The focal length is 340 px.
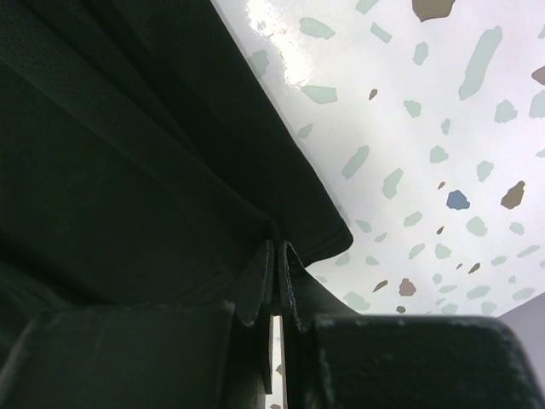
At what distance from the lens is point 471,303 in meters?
0.261

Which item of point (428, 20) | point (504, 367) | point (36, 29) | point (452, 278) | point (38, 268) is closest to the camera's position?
point (504, 367)

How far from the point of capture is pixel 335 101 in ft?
0.501

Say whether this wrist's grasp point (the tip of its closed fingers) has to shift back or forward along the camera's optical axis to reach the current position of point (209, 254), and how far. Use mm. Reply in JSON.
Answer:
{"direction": "forward", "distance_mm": 38}

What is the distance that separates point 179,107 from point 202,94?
0.038 ft

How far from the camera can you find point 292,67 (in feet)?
0.464

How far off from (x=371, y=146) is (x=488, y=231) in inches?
4.49

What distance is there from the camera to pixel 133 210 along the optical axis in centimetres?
16.6

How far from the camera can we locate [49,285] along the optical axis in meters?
0.175

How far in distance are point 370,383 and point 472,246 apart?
230 millimetres

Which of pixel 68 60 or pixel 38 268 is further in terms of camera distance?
pixel 38 268

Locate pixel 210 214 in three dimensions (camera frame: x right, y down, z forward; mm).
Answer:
(-34, 2, 167)

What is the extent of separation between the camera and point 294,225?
0.184 meters

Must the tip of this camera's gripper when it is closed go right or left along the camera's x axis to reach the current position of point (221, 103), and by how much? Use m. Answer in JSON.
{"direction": "left", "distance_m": 0.023}

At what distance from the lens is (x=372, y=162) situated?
0.174 meters

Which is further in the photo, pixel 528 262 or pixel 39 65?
pixel 528 262

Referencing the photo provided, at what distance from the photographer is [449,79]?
0.156m

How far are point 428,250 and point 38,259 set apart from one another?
0.745ft

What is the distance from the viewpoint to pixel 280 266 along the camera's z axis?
0.372 ft

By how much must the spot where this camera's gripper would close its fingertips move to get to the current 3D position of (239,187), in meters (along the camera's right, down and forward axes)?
(-0.018, -0.029, 0.016)

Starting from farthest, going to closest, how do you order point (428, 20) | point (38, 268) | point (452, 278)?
point (452, 278)
point (38, 268)
point (428, 20)

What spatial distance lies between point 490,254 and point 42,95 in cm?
27.3

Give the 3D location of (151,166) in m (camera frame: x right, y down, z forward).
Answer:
(-0.058, -0.020, 0.152)

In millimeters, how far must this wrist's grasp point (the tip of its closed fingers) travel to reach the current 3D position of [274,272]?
40

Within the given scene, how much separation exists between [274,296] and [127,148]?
0.322 ft

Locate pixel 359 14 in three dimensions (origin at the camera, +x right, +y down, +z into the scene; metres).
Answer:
(0.033, -0.079, 0.135)

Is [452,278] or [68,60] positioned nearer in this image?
[68,60]
